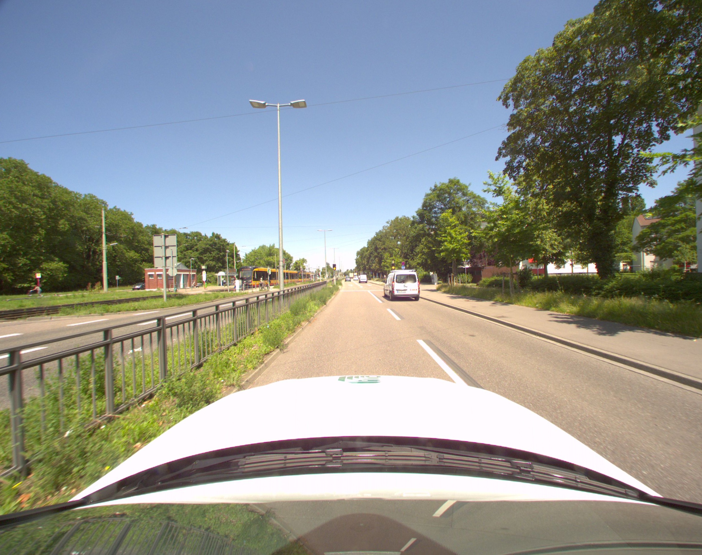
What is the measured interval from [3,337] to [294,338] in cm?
946

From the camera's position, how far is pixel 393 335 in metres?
6.62

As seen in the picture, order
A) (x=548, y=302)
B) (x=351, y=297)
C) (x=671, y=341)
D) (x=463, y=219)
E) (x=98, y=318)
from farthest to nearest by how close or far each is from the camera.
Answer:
1. (x=463, y=219)
2. (x=351, y=297)
3. (x=98, y=318)
4. (x=548, y=302)
5. (x=671, y=341)

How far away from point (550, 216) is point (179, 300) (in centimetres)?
2875

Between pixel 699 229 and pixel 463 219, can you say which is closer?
pixel 699 229

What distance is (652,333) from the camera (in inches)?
224

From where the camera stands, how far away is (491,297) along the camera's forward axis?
44.9 ft

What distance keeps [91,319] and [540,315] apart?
704 inches

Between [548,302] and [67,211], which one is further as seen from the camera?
[67,211]

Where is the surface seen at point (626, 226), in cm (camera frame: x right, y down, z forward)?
(7493, -1338, 7276)

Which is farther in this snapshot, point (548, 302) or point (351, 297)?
point (351, 297)

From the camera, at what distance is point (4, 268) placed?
38.6 meters

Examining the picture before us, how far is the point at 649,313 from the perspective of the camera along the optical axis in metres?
6.58

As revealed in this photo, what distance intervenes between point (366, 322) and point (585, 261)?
483 inches

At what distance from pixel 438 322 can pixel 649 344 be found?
4.43 metres

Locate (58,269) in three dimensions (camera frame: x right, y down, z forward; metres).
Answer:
(-50.13, -1.08, 44.26)

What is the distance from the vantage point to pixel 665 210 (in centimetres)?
558

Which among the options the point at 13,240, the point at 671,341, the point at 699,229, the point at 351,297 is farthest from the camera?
the point at 13,240

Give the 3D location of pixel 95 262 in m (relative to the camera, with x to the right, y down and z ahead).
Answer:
(-66.26, -3.40, 66.85)

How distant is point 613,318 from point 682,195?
11.2 feet

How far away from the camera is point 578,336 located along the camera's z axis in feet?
18.9

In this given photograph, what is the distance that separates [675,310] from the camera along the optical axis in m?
6.13

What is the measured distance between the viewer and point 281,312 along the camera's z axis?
8660 millimetres
